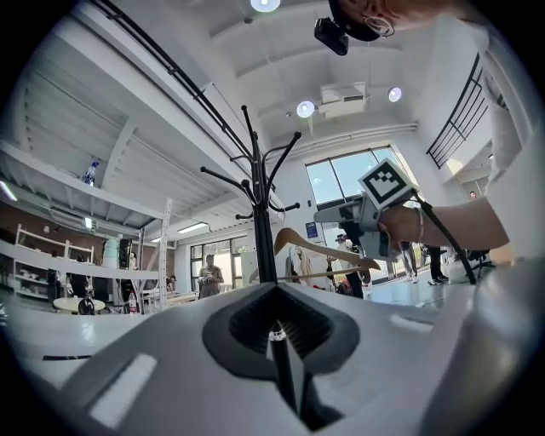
- Estimate depth: the surface at (163, 161). No need to be exact.
- Approximately 1.4 metres
- Guess how far the surface at (181, 145) is from the lens. No need to be exact.
- Approximately 1.0 metres
- Give me the range from the camera to the surface at (331, 196). No need to be exact.
- Approximately 3.7 metres
- Distance, the surface at (248, 273) to the surface at (380, 214)? No need to be exact.
- Approximately 3.4 metres
